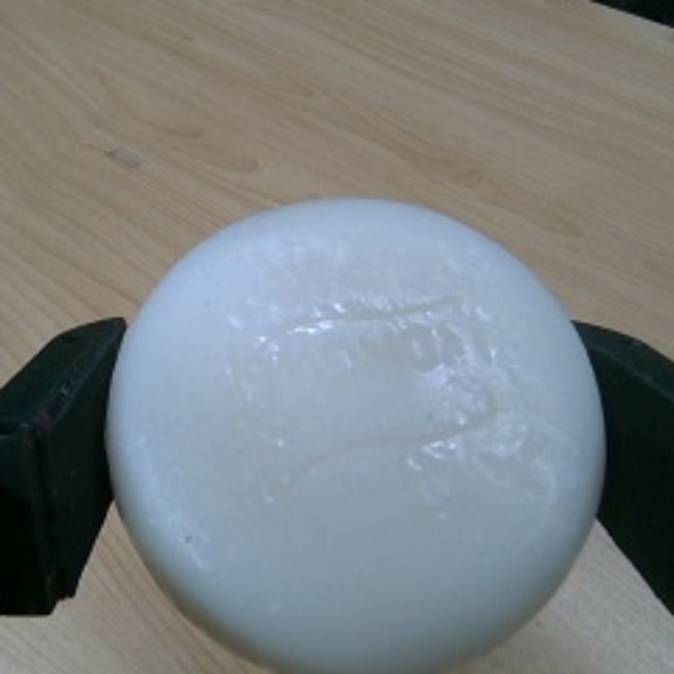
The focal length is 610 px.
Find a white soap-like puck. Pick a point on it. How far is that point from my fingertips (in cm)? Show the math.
Where the fingertips would meet: at (336, 372), depth ≈ 11.2 cm
White soap-like puck: at (358, 419), depth ≈ 7.3 cm
Ahead = object depth − fingertip depth = 7.3 − 11.2 = -3.9 cm
Right of the fingertips ≈ 0.0 cm
Down from the fingertips ≈ 0.3 cm
Straight-line distance = √(ahead² + right² + down²) = √((-3.9)² + 0.0² + 0.3²) = 3.9 cm
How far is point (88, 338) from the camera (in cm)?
8.8
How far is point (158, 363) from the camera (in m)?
0.078
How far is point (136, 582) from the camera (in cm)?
20.2
